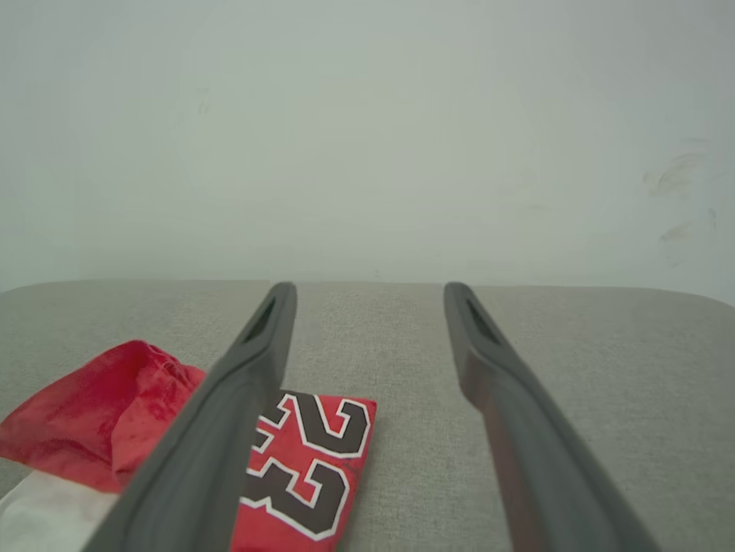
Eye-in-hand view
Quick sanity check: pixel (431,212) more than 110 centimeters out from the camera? No.
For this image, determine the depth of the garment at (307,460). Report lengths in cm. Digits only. 22.3
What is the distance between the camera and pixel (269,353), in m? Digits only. 0.083
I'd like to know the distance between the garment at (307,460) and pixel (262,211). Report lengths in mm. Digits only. 545
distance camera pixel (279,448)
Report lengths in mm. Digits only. 226
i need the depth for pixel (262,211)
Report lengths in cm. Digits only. 69.1
